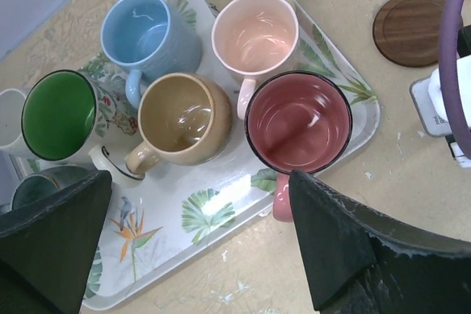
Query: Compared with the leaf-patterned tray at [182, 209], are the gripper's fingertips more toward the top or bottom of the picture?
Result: top
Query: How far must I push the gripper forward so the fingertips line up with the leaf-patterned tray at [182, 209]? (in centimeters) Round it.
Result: 11
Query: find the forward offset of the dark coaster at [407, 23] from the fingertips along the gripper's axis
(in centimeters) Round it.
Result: 24
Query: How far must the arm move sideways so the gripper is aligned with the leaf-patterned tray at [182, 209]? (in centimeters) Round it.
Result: left by 3
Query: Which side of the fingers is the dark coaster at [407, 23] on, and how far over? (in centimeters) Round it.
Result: right by 23
